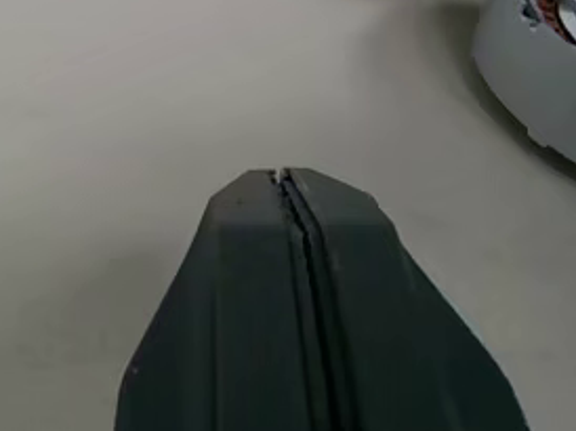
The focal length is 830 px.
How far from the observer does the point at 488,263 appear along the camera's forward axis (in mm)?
162

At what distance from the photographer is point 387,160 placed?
17.7 centimetres

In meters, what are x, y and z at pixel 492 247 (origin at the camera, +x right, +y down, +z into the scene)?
(0.039, 0.006, 0.167)

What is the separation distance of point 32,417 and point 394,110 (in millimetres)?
112

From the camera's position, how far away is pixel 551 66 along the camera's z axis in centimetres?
18.5

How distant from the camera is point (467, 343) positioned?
0.069 meters

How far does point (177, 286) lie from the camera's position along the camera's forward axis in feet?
0.245

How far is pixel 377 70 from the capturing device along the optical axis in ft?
0.657

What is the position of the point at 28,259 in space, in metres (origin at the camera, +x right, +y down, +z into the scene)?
(-0.040, 0.007, 0.128)

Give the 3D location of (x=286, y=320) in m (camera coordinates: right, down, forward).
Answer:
(0.000, 0.008, 0.067)

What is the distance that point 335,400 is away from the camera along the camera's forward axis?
6.3 centimetres

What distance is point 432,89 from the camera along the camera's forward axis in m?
0.201

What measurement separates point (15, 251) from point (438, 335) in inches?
3.20

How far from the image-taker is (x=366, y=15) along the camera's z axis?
8.46 inches

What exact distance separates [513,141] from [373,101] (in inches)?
1.34
